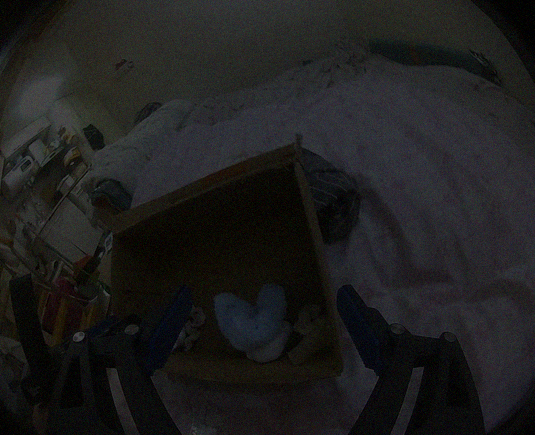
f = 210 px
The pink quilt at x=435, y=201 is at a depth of 224 mm.
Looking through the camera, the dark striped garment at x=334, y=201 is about 264 mm away.
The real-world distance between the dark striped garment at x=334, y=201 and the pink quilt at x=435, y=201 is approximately 161 mm.
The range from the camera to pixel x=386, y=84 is 528 mm.
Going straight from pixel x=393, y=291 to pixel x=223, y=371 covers 217 mm.
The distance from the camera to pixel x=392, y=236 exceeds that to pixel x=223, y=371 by 72 mm.
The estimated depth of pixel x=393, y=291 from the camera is 212 mm.
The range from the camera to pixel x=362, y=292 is 224 mm.
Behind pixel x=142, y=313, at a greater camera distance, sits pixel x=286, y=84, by 669 mm.
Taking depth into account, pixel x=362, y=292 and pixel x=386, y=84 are 777 mm apart.
